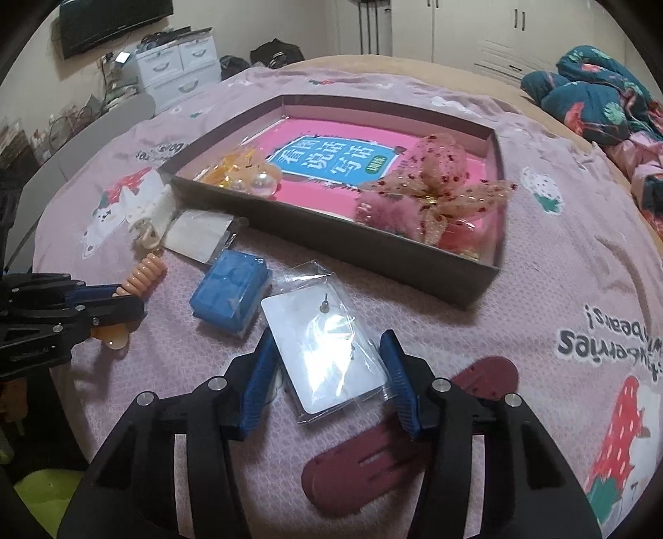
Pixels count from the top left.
Q: Is it the point at <339, 196> or the point at <510, 395> that's farther from the camera?
A: I'd go with the point at <339, 196>.
Q: Is it the point at <308, 103> or the point at <242, 459> that's farther from the camera?
A: I'd go with the point at <308, 103>.
Q: Is it the point at <278, 227> or the point at <274, 75> that's farther from the camera?
A: I'd go with the point at <274, 75>.
Q: From this vantage point, how far off is the point at <333, 253> (m)?
A: The point at <333, 253> sits about 0.158 m away.
Q: What is the true 3D distance from the point at <339, 196> to the point at <242, 459> (m)?
A: It's about 0.191 m.
